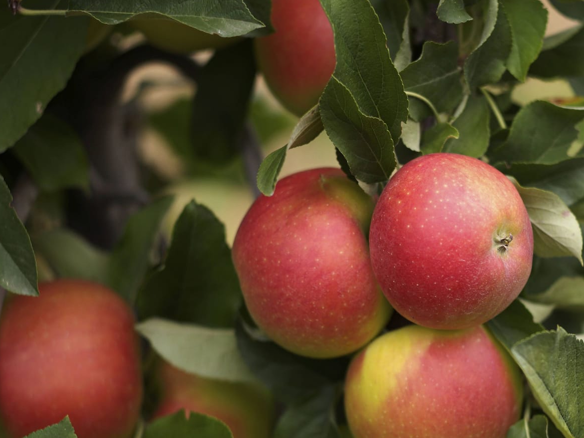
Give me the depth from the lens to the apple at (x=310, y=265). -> 48 cm
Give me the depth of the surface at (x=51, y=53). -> 53 cm
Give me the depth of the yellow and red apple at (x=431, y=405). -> 48 cm
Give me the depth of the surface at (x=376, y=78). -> 47 cm
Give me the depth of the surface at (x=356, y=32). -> 46 cm
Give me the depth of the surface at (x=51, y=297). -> 57 cm
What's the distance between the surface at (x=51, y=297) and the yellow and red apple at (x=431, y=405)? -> 19 cm
